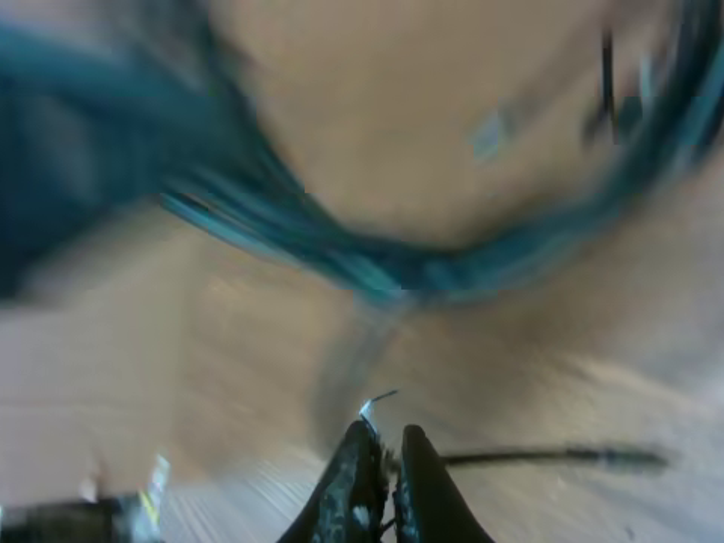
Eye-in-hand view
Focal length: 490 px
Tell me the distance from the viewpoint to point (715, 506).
9.7 inches

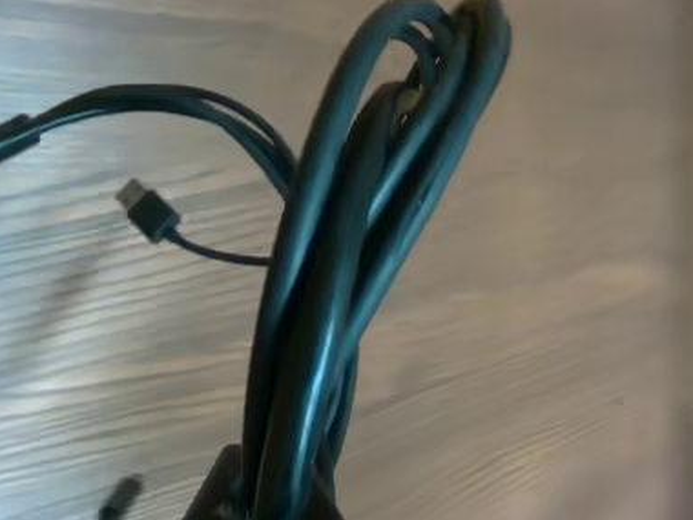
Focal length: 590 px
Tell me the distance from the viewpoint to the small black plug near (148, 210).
13.9 inches

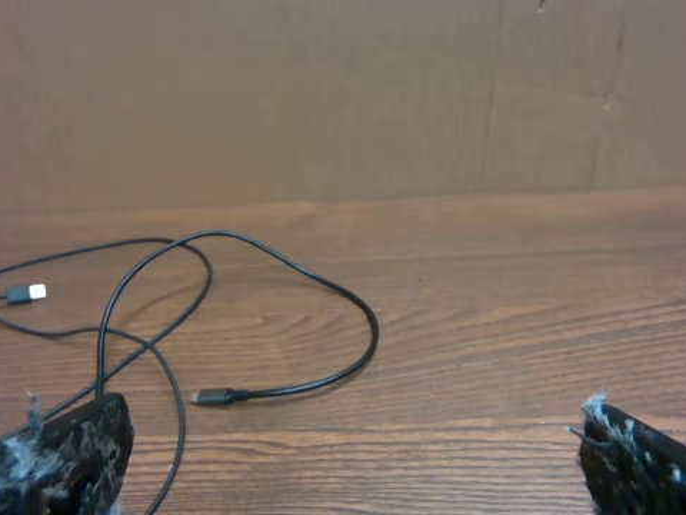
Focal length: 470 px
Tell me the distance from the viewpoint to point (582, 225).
20.3 inches

